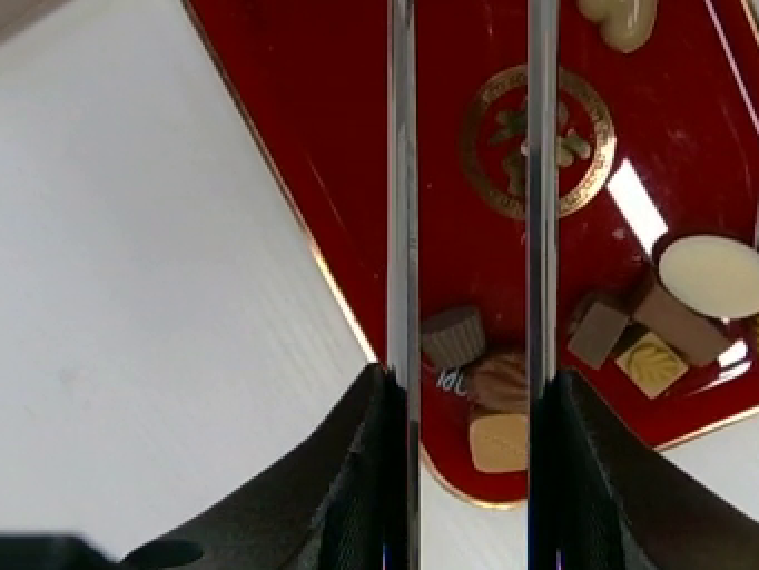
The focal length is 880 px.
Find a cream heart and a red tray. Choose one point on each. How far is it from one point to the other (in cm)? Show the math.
Cream heart: at (619, 3), depth ≈ 28.6 cm
Red tray: at (312, 81), depth ≈ 30.9 cm
Gap across the image ≈ 10.7 cm
Depth gap = 30.9 - 28.6 = 2.3 cm
Straight-line distance = √(gap across the image² + depth gap²) = √(10.7² + 2.3²) = 10.9 cm
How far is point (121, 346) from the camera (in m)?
0.34
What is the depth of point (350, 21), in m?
0.30
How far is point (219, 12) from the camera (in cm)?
29.4
